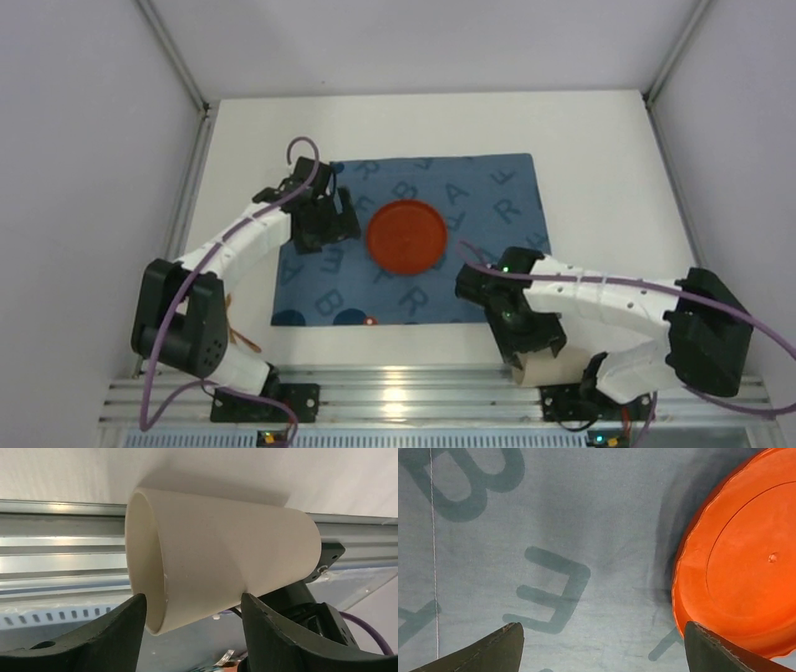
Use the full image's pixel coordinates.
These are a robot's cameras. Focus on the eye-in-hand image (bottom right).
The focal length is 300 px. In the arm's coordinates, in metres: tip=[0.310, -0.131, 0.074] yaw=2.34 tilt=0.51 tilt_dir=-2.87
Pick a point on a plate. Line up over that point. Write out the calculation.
Plate: pixel (766, 567)
Where the gripper would land: (581, 586)
Offset right in the picture ~ 0.139 m
Offset up in the picture ~ 0.002 m
Picture right, in the arm's axes = (cos(yaw), sin(yaw)) = (cos(2.34), sin(2.34)) = (-0.696, 0.718)
Picture up, in the arm's axes = (-sin(yaw), cos(yaw)) = (-0.718, -0.696)
Move = offset right * picture right + offset up * picture up = 0.139 * (-0.696, 0.718) + 0.002 * (-0.718, -0.696) = (-0.098, 0.098) m
Target = tip + move = (0.310, -0.131) + (-0.098, 0.098) = (0.212, -0.033) m
Length of the move = sqrt((-0.098)**2 + 0.098**2) = 0.139 m
Lined up already (within 0.02 m)? 0.139 >= 0.02, so no
